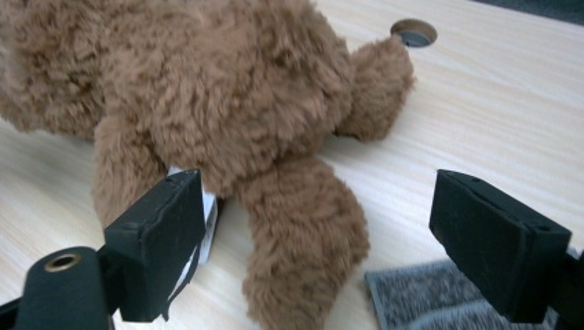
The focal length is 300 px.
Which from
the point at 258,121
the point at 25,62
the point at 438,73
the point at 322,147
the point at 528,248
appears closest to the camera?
the point at 528,248

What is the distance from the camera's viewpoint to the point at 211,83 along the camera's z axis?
0.514 feet

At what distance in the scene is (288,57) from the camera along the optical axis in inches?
6.06

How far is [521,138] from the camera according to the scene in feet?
0.832

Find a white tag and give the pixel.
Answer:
(208, 209)

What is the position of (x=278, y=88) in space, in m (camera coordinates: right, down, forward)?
(-0.007, -0.040, 0.159)

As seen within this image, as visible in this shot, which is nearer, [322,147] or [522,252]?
[522,252]

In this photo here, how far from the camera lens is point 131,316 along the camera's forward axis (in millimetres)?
67

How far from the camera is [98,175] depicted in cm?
18.5

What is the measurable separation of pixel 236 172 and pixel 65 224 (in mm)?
168

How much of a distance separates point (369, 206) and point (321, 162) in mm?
65

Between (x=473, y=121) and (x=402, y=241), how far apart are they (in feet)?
0.438

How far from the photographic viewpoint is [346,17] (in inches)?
13.65

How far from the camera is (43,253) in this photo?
0.744 feet

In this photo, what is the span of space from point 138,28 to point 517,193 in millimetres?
290

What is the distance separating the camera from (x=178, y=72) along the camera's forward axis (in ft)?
0.533

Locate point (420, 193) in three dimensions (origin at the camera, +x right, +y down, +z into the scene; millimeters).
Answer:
(101, 22, 233)

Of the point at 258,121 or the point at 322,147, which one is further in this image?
the point at 322,147
